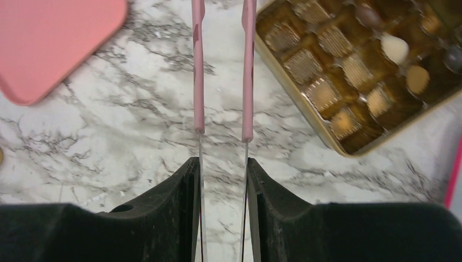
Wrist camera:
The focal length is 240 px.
(1) From the jaws, how far left or right is the gold gridded box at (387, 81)? Measure in cm.
Solution: 17 right
(2) How much left-right adjustment before the fingers are lined up with the pink tray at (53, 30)? Measure in cm.
Solution: 24 left
(3) What depth would a depth sensor at the camera report for the gold gridded box? Measure in cm.
Solution: 25
